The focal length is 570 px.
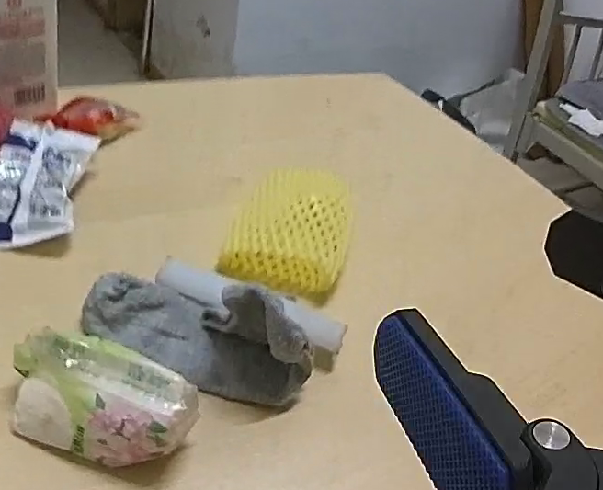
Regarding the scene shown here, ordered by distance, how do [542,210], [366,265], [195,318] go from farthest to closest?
[542,210] → [366,265] → [195,318]

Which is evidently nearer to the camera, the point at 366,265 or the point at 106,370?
the point at 106,370

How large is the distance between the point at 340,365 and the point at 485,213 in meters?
0.23

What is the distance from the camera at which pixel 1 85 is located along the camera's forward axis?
39.2 cm

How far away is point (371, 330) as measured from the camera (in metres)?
0.33

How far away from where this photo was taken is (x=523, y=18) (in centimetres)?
227.5

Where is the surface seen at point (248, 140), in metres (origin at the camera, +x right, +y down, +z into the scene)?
(-0.045, -0.091, 0.486)

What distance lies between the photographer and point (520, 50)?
2.37m

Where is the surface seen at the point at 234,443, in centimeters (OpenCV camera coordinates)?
(-2.6, 9.1, 24.8)

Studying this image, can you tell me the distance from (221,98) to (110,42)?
100.80 inches

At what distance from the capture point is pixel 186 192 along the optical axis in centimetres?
40.1

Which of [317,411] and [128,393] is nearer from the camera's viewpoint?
[128,393]

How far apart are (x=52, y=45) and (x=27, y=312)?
24.9 cm

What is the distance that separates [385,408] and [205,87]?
39.9 cm

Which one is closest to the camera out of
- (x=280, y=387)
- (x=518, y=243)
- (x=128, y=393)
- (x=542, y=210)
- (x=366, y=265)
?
(x=128, y=393)

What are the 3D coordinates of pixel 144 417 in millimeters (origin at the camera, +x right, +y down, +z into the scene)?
(-56, 68, 206)

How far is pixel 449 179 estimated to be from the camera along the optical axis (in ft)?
1.63

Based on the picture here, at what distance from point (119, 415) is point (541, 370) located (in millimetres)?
248

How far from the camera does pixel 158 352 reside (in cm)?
27.3

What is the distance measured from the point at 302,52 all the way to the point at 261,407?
5.546 ft

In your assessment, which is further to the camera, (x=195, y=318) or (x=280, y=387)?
(x=195, y=318)

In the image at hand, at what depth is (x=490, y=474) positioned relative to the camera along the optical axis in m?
0.08

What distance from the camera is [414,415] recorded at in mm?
104
